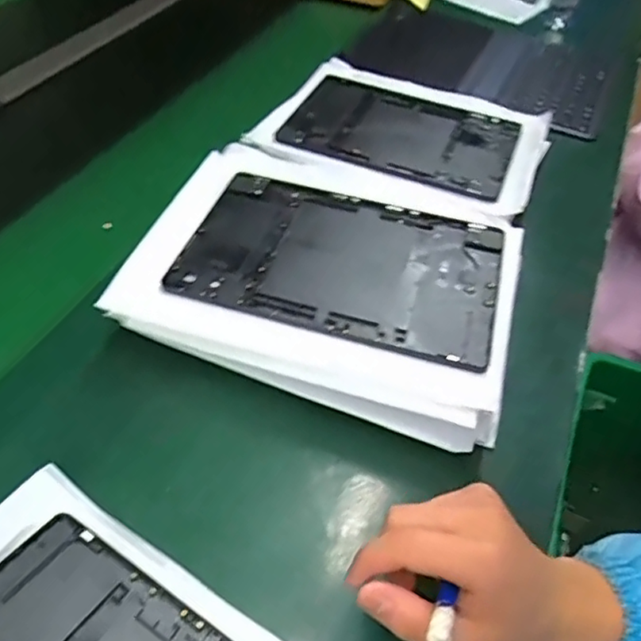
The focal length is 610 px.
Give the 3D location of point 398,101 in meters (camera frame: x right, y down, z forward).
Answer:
(0.090, -0.252, 0.701)

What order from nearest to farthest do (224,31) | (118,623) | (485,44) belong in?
1. (118,623)
2. (485,44)
3. (224,31)

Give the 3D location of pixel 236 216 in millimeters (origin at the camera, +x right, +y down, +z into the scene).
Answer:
(-68, -85, 498)

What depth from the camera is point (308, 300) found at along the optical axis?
1.421 feet

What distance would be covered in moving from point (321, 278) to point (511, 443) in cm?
18.2

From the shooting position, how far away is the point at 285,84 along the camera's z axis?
29.16 inches

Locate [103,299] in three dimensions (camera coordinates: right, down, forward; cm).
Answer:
(-15.1, -1.5, 42.4)

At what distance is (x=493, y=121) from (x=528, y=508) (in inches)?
17.16

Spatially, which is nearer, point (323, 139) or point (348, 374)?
point (348, 374)

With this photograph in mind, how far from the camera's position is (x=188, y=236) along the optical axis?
1.531ft

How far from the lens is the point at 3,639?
1.024ft

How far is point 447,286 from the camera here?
459 mm

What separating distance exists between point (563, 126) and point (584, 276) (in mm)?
237

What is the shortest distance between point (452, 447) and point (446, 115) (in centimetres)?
41.8

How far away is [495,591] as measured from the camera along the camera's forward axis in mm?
294

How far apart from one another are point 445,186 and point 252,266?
0.239 metres

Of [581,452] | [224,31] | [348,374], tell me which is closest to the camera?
[348,374]

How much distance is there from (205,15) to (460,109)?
63.1cm

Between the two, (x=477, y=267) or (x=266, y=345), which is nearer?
(x=266, y=345)

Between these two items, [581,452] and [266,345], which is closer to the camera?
[266,345]

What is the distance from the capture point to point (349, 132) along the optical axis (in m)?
0.647

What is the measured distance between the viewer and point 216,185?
50.9 cm

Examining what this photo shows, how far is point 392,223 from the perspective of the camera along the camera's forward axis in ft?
1.661
